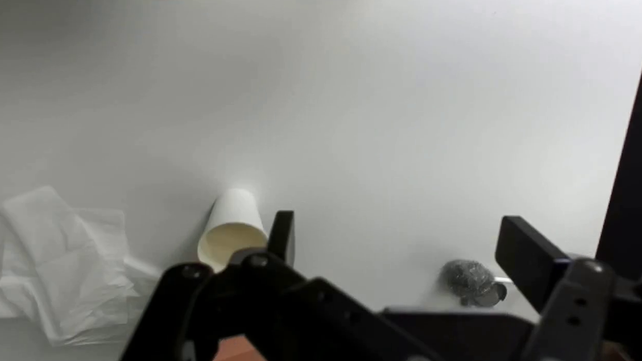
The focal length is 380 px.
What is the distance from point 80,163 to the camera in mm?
501

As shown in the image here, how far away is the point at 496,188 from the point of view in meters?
0.650

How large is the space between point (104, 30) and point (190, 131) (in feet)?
0.483

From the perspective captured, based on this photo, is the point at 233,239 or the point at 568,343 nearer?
the point at 568,343

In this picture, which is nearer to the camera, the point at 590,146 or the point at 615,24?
the point at 615,24

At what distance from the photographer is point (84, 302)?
0.561m

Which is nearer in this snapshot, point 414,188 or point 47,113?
point 47,113

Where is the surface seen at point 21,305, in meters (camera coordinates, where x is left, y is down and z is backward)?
(0.442, 0.185, -0.565)

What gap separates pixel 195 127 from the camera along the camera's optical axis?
50.7 centimetres

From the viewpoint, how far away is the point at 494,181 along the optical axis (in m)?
0.642

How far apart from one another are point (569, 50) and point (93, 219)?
0.731 metres

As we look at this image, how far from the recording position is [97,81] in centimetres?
46.1

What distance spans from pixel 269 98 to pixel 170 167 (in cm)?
16.7

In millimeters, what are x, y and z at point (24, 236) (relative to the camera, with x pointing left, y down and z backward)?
(405, 76, -524)

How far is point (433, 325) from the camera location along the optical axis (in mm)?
91

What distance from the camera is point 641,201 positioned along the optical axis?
82.4 centimetres

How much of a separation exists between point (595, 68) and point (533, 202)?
0.779 ft

